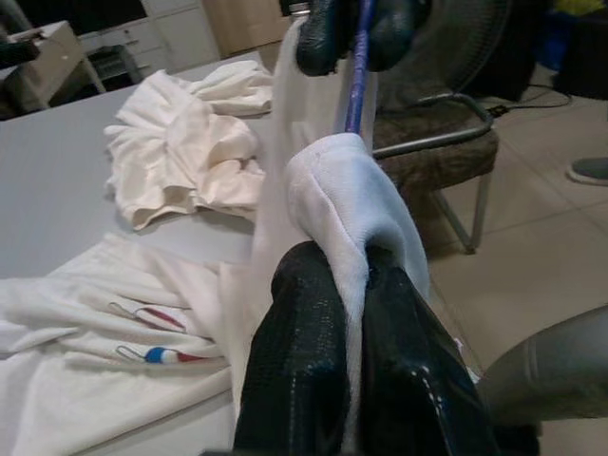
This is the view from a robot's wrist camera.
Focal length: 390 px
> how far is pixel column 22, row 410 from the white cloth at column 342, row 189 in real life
13.6 inches
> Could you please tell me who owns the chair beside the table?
I can't tell from the photo who owns the chair.
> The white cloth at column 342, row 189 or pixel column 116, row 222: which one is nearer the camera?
the white cloth at column 342, row 189
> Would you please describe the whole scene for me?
A black gripper is holding a piece of white fabric next to a pale table, with more crumpled white and cream fabric lying on the table. A chair with a metal armrest stands on a tiled floor behind it. Drawers and other furniture can be seen in the background.
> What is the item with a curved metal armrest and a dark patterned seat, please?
A chair
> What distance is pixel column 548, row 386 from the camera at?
16.1 inches
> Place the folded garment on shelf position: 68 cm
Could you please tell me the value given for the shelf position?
68 cm
